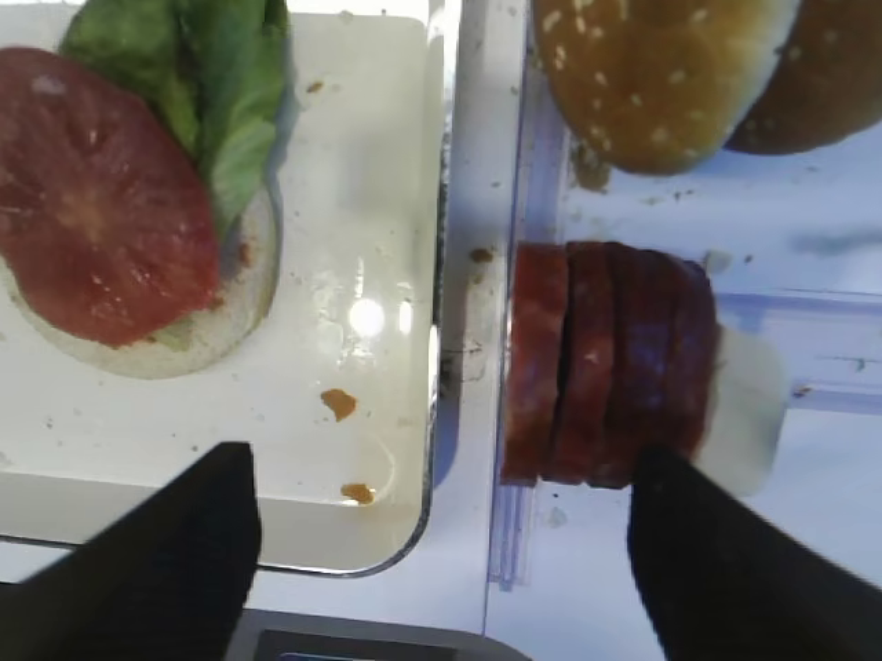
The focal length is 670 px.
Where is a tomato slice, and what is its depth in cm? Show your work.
Location: (108, 241)
Opposite edges: (109, 83), (109, 344)
Span in the image = 344 - 83 = 261 px
True span ≈ 7.2 cm
Distance from the camera = focal length × true span / span in the image = 670 × 7.2 / 261 = 18.5 cm
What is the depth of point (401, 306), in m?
0.212
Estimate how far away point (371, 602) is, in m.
0.246
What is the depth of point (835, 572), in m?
0.079
